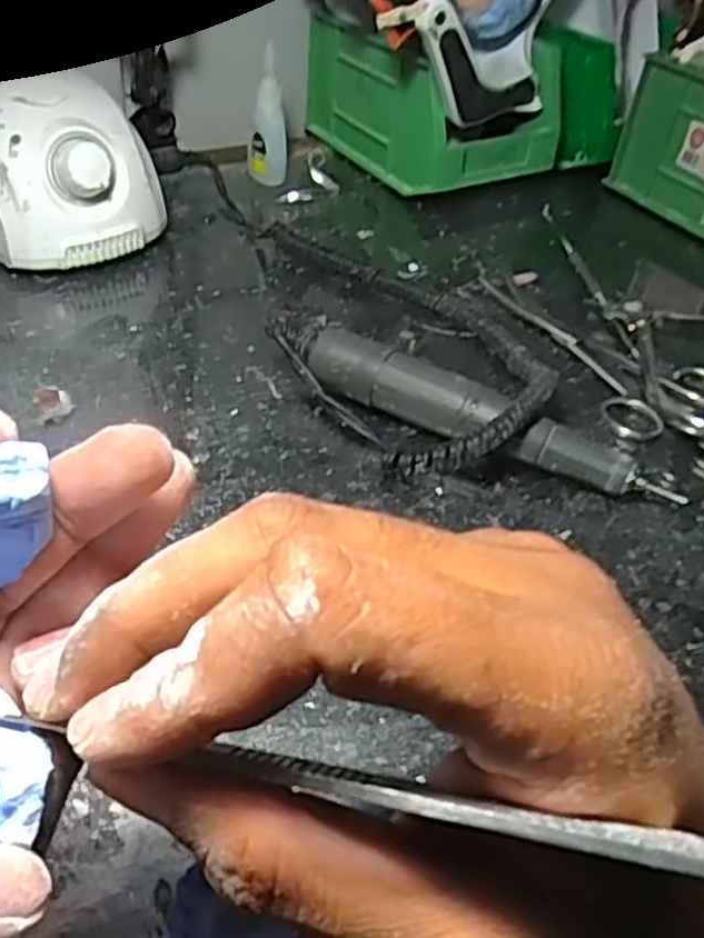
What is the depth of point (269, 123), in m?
0.527
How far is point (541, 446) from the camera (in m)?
0.340
